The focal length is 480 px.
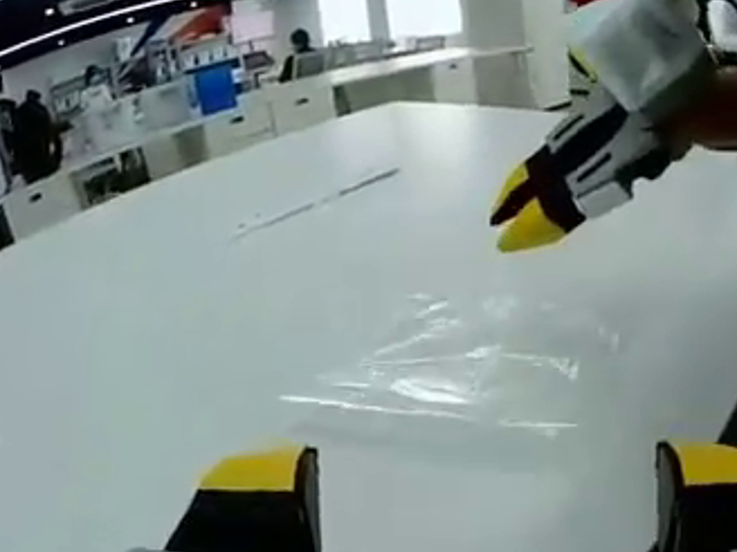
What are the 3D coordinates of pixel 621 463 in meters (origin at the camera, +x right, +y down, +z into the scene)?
(0.129, 0.105, 0.215)

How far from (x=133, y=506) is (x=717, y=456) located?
317mm

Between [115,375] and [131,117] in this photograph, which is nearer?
[115,375]

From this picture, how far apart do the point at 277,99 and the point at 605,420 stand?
257.1cm

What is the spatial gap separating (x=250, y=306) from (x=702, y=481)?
42.6cm

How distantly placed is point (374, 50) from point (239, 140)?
329.1 cm

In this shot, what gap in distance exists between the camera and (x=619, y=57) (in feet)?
0.656

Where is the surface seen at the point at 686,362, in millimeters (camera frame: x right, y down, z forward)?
(205, 63, 259)

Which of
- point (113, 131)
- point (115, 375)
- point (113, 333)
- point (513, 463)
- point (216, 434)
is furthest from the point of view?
point (113, 131)

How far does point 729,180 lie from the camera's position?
477 millimetres

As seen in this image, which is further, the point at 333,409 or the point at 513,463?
the point at 333,409

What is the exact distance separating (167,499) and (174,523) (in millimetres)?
21

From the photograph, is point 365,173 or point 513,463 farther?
point 365,173

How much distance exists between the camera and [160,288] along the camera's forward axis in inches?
21.24

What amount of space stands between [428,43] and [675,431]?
580.2 cm

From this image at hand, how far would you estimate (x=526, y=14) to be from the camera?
377.3 cm

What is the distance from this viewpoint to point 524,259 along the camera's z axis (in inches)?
16.87

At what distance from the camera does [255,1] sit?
587.1 cm

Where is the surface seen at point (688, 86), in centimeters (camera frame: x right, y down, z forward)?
(16.9, -10.2, 19.8)

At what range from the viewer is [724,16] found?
0.657 m

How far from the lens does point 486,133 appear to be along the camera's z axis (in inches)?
34.42

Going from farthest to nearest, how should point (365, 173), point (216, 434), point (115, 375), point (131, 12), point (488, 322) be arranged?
point (131, 12) → point (365, 173) → point (115, 375) → point (488, 322) → point (216, 434)

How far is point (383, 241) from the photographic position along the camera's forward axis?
526mm
